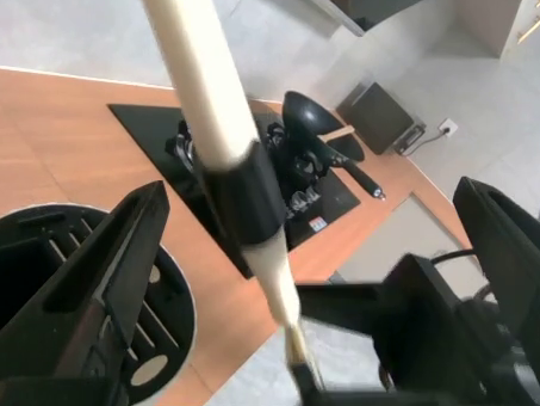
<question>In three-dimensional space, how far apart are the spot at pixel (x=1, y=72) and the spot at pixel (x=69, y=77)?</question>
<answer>I'd say 0.108 m.</answer>
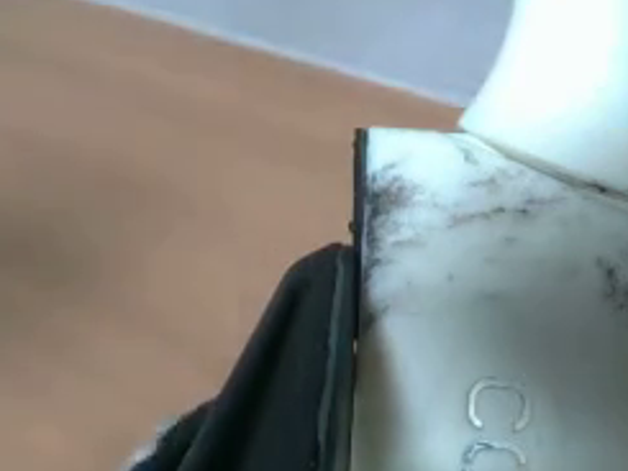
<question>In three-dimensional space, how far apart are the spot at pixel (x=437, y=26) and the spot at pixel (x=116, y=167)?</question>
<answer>I'd say 0.324 m.</answer>
